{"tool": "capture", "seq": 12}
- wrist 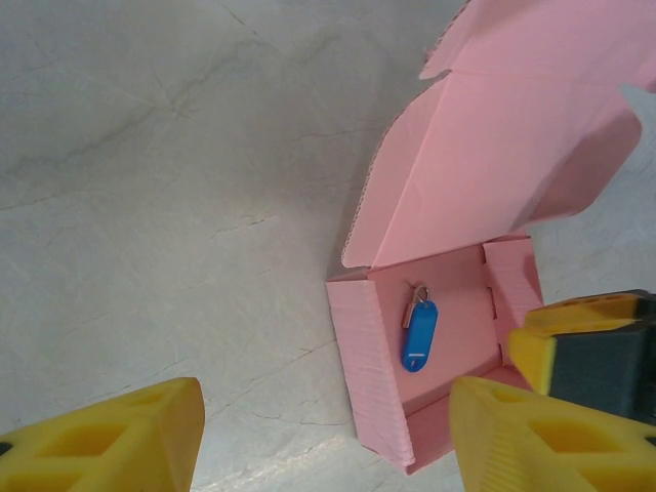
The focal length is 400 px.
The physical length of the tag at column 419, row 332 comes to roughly 2.3 inches.
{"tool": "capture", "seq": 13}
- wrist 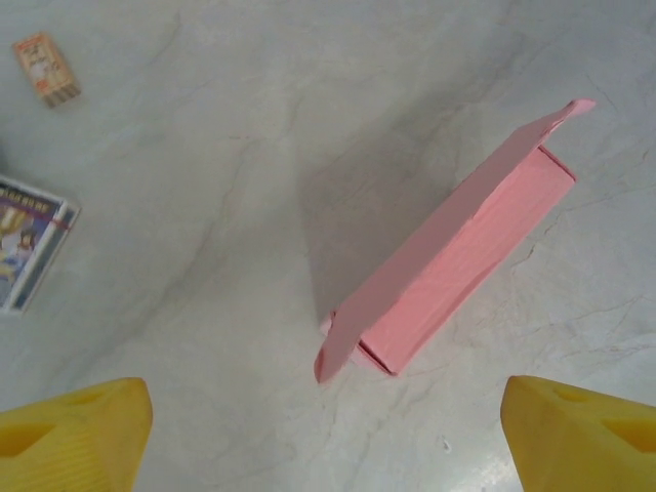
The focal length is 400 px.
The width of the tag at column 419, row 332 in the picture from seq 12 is 0.8 inches.
